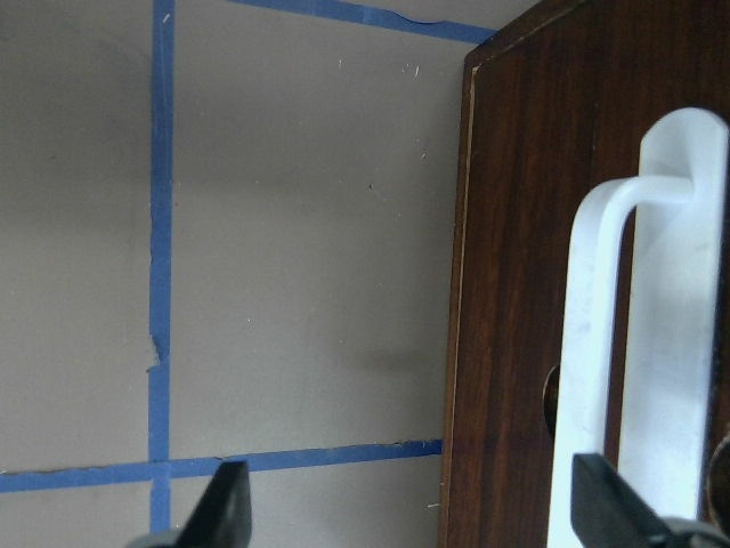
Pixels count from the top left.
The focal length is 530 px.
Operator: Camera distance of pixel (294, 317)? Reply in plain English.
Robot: I'd estimate 28.9 cm.
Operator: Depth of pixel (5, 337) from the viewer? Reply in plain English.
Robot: I'd estimate 24.8 cm.
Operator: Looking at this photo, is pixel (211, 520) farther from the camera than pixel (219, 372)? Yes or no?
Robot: no
